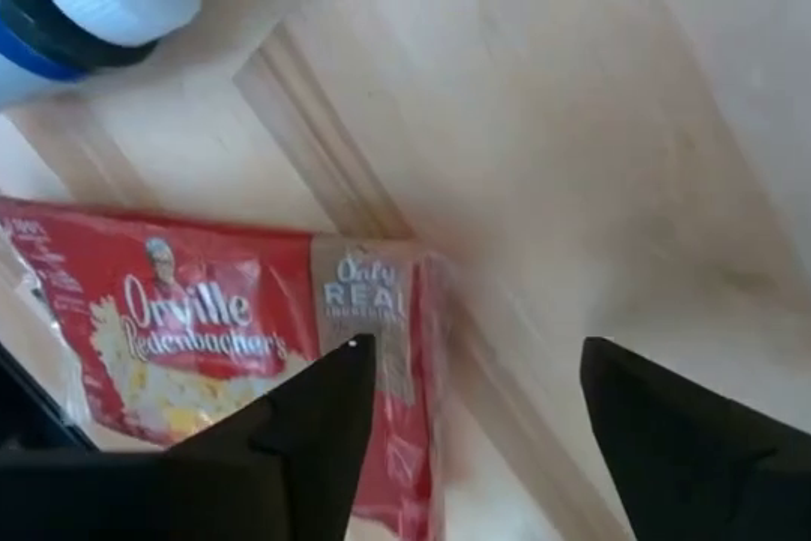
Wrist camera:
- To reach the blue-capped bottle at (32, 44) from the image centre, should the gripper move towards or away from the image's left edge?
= towards
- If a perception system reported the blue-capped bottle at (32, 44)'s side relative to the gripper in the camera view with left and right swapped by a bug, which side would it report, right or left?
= right
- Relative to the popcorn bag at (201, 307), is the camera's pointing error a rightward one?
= yes
